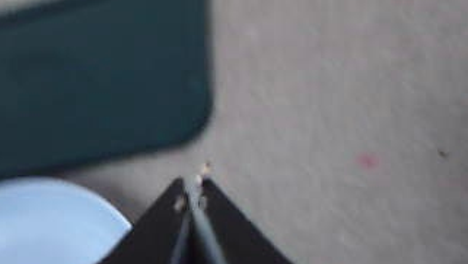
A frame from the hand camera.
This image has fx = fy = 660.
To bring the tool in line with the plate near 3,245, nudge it left.
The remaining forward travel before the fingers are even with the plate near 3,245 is 21.9 centimetres.
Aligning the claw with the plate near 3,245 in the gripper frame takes 11.4 centimetres left and 17.3 centimetres down.
